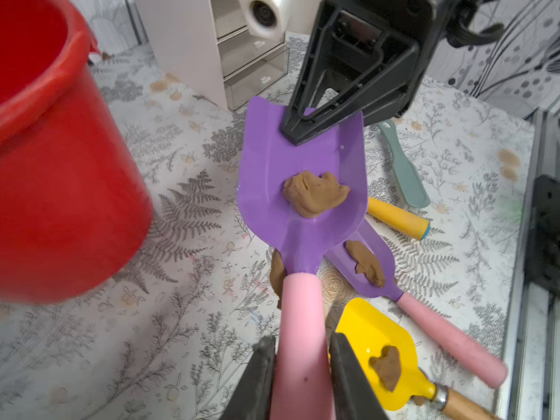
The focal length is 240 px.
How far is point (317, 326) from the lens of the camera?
0.09 m

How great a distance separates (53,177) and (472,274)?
0.41m

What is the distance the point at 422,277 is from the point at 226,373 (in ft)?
0.77

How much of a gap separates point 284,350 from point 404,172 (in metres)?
0.32

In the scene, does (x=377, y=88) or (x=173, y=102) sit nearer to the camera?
(x=377, y=88)

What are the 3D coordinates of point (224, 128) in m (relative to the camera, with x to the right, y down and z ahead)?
(-0.086, -0.120, 0.381)

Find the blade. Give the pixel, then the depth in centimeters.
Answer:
[278,163], 14.0 centimeters

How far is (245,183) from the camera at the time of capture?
0.420 feet

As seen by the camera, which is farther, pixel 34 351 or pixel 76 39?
pixel 34 351

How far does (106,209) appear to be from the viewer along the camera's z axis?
8.22 inches

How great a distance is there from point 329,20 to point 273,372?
16.9cm

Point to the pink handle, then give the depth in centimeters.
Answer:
(302, 309), 9.1 centimeters

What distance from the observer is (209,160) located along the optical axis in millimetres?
347

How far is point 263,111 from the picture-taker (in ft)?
0.48

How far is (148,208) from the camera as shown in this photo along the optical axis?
0.28m

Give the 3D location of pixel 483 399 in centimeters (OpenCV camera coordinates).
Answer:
(19.9, 17.3, 21.3)

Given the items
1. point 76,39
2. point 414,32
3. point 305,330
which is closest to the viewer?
point 305,330

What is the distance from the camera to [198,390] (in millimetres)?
214

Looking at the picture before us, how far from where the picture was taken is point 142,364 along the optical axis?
0.731 feet
